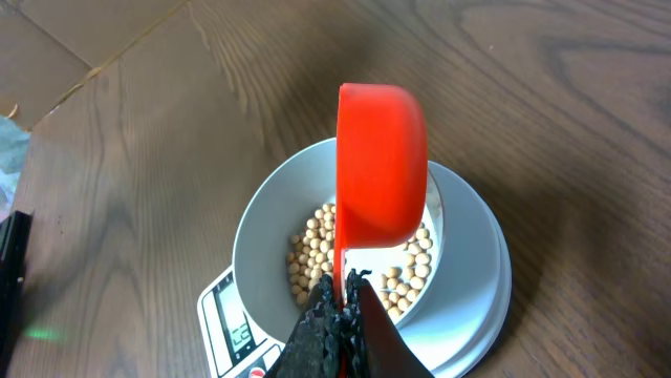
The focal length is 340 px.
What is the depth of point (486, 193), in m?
0.24
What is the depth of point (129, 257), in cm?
37.5
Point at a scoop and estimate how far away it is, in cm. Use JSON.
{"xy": [383, 159], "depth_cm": 10.6}
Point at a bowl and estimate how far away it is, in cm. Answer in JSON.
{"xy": [297, 188], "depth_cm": 22.3}
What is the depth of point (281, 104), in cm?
39.7
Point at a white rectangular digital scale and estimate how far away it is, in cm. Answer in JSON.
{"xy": [243, 352], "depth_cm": 23.6}
